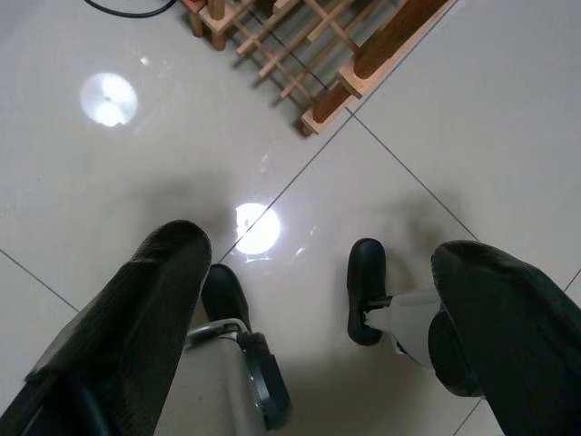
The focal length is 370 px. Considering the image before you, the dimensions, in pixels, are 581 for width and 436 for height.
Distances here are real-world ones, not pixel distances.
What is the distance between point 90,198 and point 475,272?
646mm

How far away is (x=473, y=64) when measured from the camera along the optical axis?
68.6 centimetres

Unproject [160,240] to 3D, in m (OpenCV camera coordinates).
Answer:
(-0.031, 0.004, 0.086)

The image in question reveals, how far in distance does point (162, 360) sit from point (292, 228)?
591 mm

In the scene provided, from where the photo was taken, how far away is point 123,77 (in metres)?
0.60

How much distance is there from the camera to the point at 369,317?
0.61 m

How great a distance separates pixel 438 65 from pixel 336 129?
0.737 feet

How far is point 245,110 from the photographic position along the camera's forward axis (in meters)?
0.64

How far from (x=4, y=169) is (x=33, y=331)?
266 mm

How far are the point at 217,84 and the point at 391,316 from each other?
0.47 metres

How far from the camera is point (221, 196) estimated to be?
641 millimetres

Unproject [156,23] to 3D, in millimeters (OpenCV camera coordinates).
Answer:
(-226, -331, 599)

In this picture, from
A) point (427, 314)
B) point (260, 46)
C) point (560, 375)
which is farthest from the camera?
point (260, 46)

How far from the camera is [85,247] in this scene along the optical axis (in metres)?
0.61

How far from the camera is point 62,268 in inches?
23.74

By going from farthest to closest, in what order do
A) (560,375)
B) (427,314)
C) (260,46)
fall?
(260,46), (427,314), (560,375)

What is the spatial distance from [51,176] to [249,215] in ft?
1.07

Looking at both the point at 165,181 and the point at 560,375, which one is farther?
the point at 165,181

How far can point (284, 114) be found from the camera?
2.121 ft

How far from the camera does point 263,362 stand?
10.77 inches

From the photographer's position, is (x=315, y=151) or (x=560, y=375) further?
(x=315, y=151)

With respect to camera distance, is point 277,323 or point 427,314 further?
point 277,323

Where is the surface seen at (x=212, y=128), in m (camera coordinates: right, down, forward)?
(-0.139, -0.164, 0.629)
